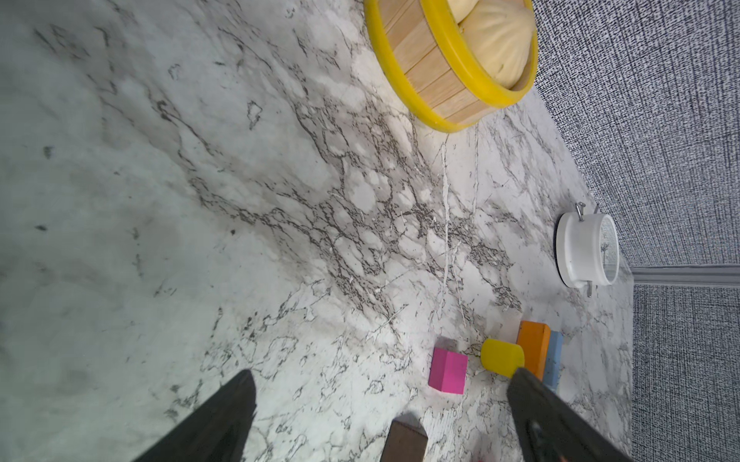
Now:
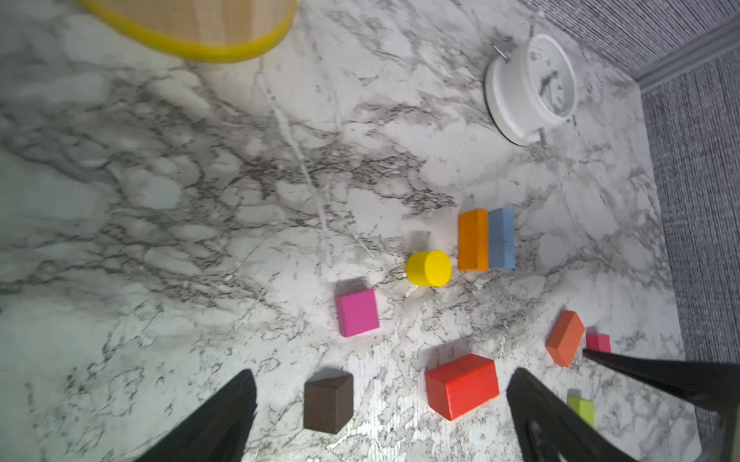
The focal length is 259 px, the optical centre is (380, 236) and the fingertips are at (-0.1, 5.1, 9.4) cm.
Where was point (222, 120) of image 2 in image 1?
[414, 165]
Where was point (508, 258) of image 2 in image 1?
[554, 379]
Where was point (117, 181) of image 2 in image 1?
[343, 172]
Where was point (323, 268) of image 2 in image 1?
[434, 317]
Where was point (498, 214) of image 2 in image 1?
[552, 335]
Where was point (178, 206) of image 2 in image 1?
[369, 213]
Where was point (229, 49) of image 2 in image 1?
[435, 118]
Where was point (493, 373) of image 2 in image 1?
out of view
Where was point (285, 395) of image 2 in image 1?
[377, 424]
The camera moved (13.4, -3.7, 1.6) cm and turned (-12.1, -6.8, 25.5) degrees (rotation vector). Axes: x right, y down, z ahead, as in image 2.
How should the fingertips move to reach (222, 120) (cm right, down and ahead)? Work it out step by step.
Same point in image 1: (414, 165)
Lens distortion: small
Without the rotation = (414, 165) rotated by (12.1, 6.8, -25.5) degrees = (399, 86)
Parallax in x = 399 − 222 = 177 px
Pixels from centre = 399 − 380 = 19 px
Depth = (focal length × move right − pixels from centre × move ahead) / parallax = (259 × 13.4 − 19 × 1.6) / 177 = (3470.6 − 30.4) / 177 = 3440.2 / 177 = 19.4 cm
Right of the camera ≈ -11.9 cm
Down from the camera ≈ -8.2 cm
From the fingertips = (right, down, depth) − fingertips = (-11.9, -8.2, 19.4) − (-0.1, 5.1, 9.4) = (-11.8, -13.3, 10.0) cm
Between the fingers? no
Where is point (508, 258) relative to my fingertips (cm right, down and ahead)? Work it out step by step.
Same point in image 1: (554, 379)
Lens distortion: small
Without the rotation = (554, 379) rotated by (12.1, 6.8, -25.5) degrees = (626, 231)
Parallax in x = 626 − 508 = 118 px
Pixels from centre = 626 − 380 = 246 px
Depth = (focal length × move right − pixels from centre × move ahead) / parallax = (259 × 13.4 − 246 × 1.6) / 118 = (3470.6 − 393.6) / 118 = 3077 / 118 = 26.1 cm
Right of the camera ≈ 12.9 cm
Down from the camera ≈ 2.0 cm
From the fingertips = (right, down, depth) − fingertips = (12.9, 2.0, 26.1) − (-0.1, 5.1, 9.4) = (13.0, -3.1, 16.7) cm
Between the fingers? no
